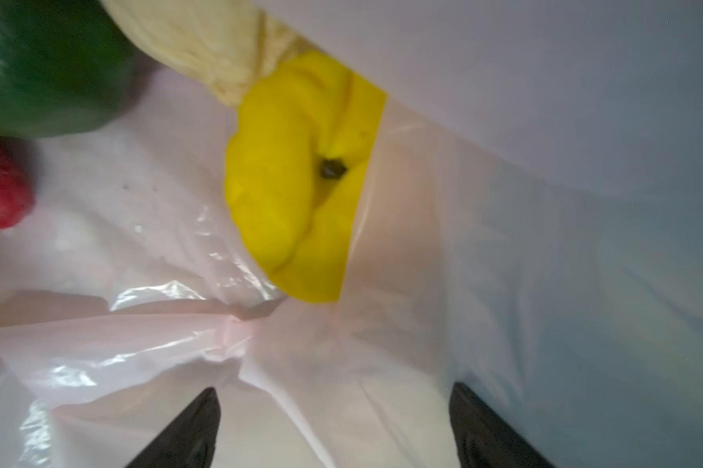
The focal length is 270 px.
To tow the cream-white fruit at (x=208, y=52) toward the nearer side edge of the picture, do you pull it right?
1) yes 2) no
2
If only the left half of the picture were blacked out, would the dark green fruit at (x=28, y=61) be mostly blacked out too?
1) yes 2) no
1
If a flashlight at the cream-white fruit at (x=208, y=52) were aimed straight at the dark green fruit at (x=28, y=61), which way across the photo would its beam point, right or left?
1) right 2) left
2
